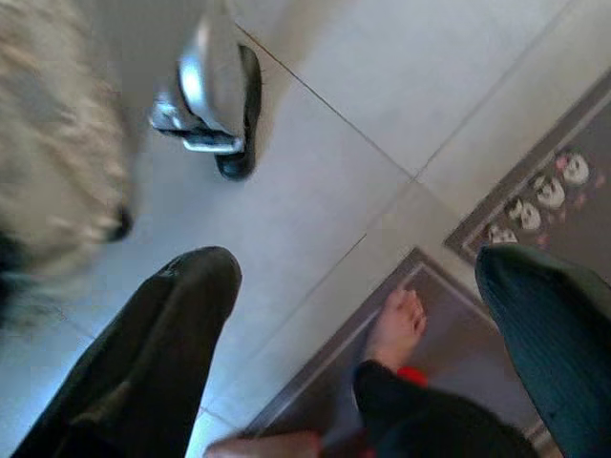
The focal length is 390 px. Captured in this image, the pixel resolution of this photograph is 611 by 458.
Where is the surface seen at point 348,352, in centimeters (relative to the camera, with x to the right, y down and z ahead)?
(8.0, 23.3, 70.1)

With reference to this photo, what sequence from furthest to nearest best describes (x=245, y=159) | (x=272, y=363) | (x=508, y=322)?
1. (x=272, y=363)
2. (x=245, y=159)
3. (x=508, y=322)

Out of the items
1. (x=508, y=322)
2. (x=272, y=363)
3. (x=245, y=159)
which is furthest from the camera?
(x=272, y=363)

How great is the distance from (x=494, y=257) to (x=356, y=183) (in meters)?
0.54

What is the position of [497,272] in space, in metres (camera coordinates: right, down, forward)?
(0.045, 0.011, 0.090)

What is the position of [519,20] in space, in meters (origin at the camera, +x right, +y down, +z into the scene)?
(0.340, -0.323, 0.604)

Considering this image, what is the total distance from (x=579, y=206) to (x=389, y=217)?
0.32m

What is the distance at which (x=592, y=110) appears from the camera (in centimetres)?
61.7

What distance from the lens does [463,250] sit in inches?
25.85

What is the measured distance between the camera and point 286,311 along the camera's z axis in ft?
2.22

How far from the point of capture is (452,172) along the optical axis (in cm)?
62.5

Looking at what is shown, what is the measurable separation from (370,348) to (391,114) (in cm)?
39.3

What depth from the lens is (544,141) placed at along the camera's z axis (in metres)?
0.62

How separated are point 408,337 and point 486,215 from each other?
249mm

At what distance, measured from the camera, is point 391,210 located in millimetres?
637

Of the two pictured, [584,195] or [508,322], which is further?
[584,195]

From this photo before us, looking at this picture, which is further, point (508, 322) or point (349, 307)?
point (349, 307)

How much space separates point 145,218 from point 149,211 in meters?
0.01

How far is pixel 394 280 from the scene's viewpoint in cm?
66.7

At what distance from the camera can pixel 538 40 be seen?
613mm

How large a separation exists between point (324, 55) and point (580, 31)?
0.42 meters

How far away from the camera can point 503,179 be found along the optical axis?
0.63 metres
